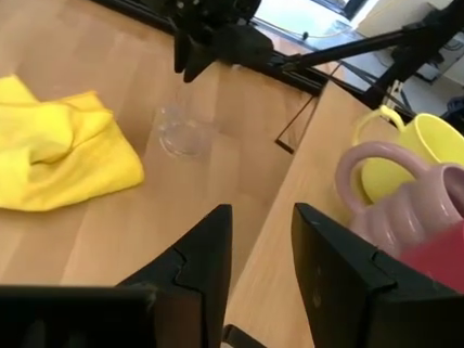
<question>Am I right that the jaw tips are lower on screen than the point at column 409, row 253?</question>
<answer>No.</answer>
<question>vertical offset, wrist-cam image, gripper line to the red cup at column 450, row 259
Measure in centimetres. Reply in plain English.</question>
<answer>The red cup is 6.2cm down.</answer>
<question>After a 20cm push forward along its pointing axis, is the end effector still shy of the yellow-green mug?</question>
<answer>yes</answer>
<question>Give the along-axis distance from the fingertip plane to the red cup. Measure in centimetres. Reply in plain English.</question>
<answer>Looks like 6.2cm.</answer>
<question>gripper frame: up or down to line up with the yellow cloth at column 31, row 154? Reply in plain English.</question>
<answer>It's down.</answer>
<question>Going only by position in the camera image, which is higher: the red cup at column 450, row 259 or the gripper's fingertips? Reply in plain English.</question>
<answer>In the camera image, the gripper's fingertips appear higher than the red cup at column 450, row 259.</answer>
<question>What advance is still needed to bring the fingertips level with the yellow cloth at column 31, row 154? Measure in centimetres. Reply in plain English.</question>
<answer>About 22.6cm.</answer>
